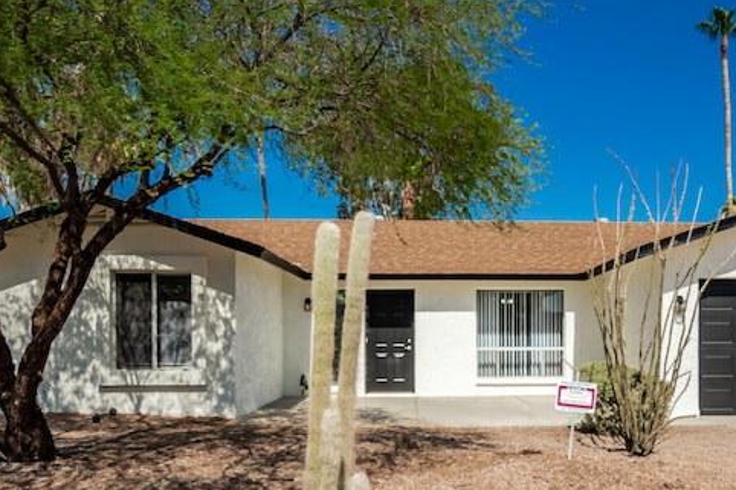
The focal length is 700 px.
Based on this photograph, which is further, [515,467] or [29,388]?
[29,388]

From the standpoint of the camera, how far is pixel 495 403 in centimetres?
1386

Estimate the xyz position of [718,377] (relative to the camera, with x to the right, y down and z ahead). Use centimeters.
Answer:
(630, 235, 1155)

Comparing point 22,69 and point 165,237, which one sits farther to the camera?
point 165,237

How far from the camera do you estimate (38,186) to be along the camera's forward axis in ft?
34.1

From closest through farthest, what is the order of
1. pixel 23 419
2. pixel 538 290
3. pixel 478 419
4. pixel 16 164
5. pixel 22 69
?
pixel 22 69, pixel 23 419, pixel 16 164, pixel 478 419, pixel 538 290

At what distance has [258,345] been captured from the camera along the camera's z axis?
14.0 m

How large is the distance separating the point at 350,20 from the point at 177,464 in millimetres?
5148

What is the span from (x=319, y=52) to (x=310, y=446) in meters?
4.90

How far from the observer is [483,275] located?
1512cm

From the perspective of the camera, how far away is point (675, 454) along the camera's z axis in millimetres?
8005

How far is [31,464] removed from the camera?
8.05 metres

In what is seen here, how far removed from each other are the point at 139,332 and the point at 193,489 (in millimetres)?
6463

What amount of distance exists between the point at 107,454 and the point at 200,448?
1077 millimetres

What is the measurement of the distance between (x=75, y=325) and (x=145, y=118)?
7883 mm

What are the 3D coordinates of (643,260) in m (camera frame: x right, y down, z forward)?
(5.06, 0.28, 12.27)

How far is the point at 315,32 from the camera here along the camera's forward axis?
306 inches

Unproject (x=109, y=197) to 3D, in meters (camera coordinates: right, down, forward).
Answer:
(-3.06, -0.49, 9.21)

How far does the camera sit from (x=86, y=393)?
1270 centimetres

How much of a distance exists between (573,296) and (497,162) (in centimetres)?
787

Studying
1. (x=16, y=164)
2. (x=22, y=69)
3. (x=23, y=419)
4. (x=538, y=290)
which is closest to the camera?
(x=22, y=69)

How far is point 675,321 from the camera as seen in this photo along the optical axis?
11.2m

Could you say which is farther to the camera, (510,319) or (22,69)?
(510,319)
